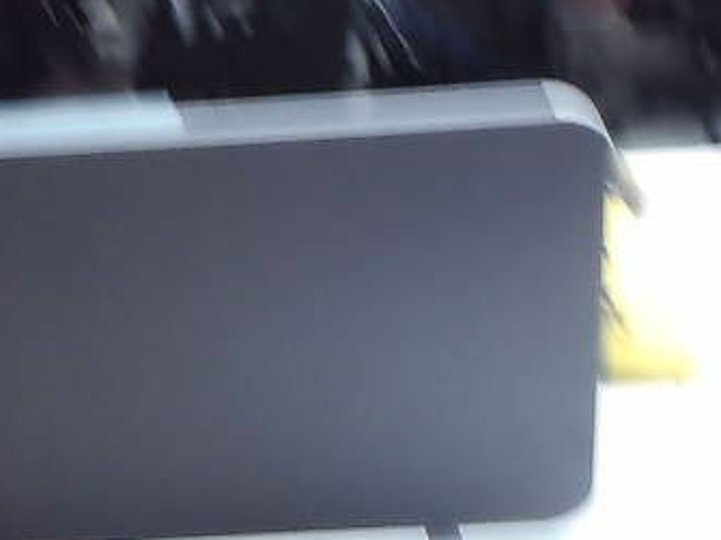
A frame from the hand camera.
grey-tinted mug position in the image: can't see any grey-tinted mug
the spot at pixel (300, 16) distance from lens (m): 1.81
dark grey divider pixel: (145, 315)
